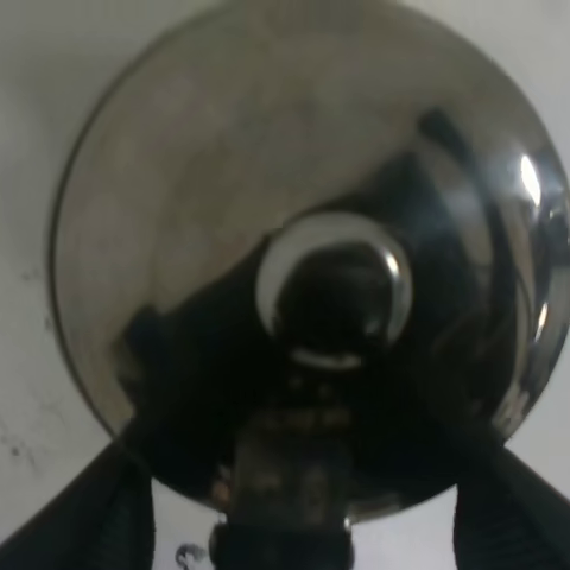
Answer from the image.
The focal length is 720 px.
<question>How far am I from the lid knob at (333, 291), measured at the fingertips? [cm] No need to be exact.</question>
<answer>4cm</answer>
